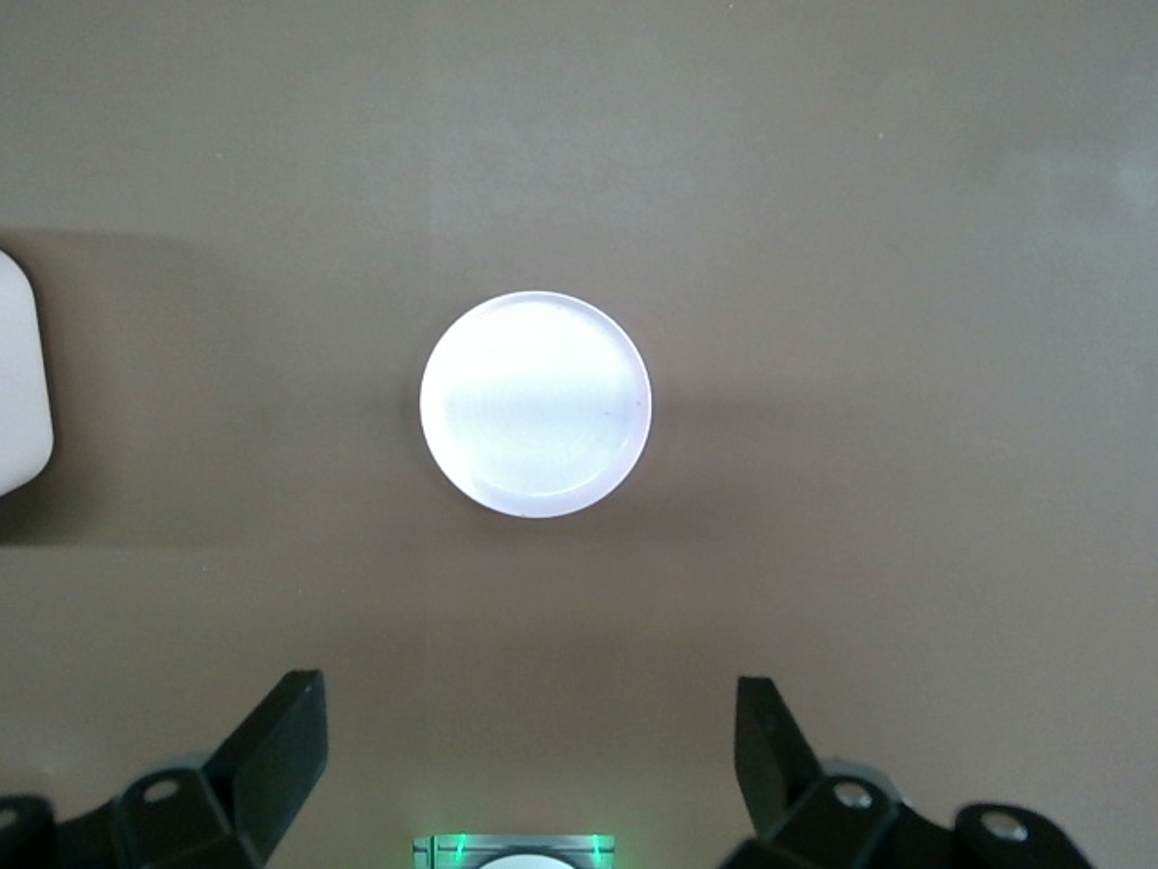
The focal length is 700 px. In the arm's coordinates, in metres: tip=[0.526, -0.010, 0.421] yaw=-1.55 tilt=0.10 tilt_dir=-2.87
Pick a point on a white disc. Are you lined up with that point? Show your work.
White disc: at (536, 390)
Spot straight below the gripper: (552, 403)
Error right in the image ≈ -0.013 m
Error up in the image ≈ 0.011 m
Image right, in the arm's axes = (cos(yaw), sin(yaw)) = (cos(-1.55), sin(-1.55)) = (0.021, -1.000)
Image up, in the arm's axes = (-sin(yaw), cos(yaw)) = (1.000, 0.021)
Move = error right · image right + error up · image up = -0.013 · (0.021, -1.000) + 0.011 · (1.000, 0.021) = (0.011, 0.013) m
New position = tip + move = (0.526, -0.010) + (0.011, 0.013) = (0.537, 0.003) m
Length of the move = √(0.011² + 0.013²) = 0.017 m
Lined up (within 0.02 m)? 0.017 < 0.02, so yes
